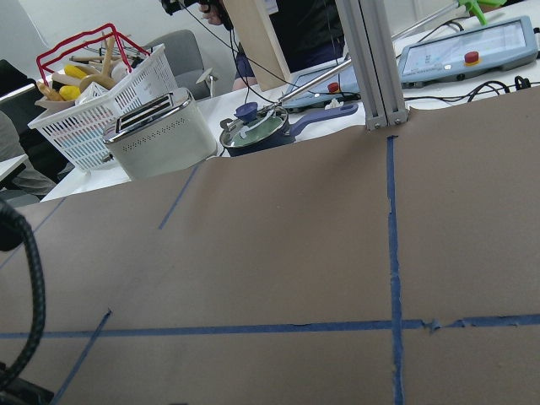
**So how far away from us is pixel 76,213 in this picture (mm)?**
Close to 678 mm.

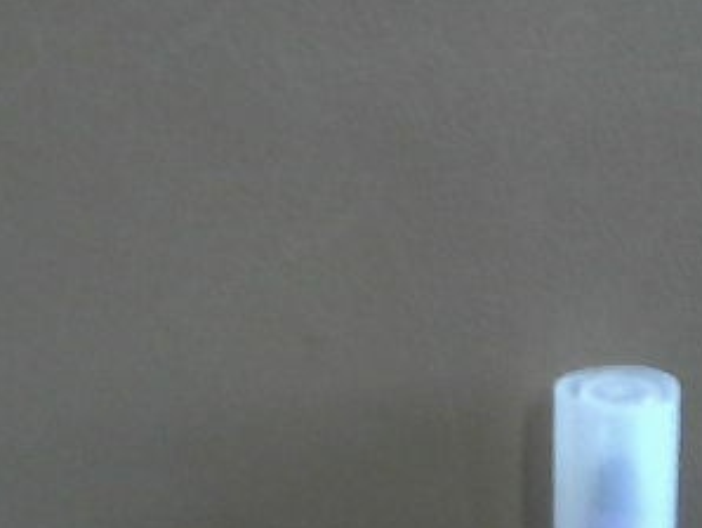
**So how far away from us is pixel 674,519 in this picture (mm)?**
Close to 145 mm.

